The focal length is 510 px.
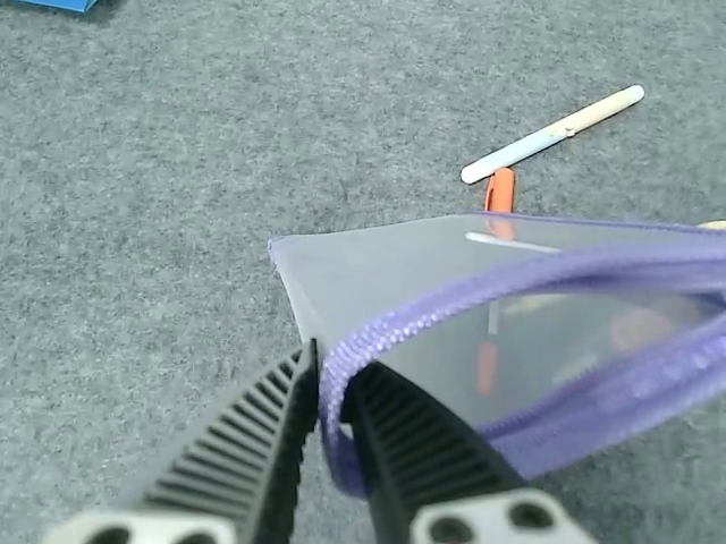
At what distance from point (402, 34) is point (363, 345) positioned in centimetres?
32.8

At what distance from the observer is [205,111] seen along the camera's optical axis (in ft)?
1.159

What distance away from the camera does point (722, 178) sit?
0.326 metres

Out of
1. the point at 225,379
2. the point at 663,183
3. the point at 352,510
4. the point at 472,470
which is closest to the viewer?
the point at 472,470

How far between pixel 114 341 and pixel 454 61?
0.290 meters

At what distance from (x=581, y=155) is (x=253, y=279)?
0.224 meters

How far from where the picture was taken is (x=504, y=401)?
256mm

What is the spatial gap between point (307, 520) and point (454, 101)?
276 mm

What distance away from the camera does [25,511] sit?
0.843ft

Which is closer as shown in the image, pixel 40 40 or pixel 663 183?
pixel 663 183

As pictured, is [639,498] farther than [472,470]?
Yes

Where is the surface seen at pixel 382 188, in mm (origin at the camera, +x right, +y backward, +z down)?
(14, -328, -54)

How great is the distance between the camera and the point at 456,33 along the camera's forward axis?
1.239 feet

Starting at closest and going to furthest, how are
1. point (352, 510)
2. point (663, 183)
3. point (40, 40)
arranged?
point (352, 510)
point (663, 183)
point (40, 40)

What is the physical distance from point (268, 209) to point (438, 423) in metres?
0.244

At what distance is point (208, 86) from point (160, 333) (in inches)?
7.08

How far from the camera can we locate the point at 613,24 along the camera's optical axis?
379mm

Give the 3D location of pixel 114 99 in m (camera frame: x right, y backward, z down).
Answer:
(-0.173, -0.359, -0.121)

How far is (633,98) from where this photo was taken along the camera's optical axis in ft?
1.126

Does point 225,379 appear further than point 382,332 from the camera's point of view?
Yes

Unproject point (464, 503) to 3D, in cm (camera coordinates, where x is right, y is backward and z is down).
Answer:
(1.6, -7.8, 3.5)

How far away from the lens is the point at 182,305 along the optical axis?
298 millimetres

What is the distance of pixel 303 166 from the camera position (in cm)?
33.4
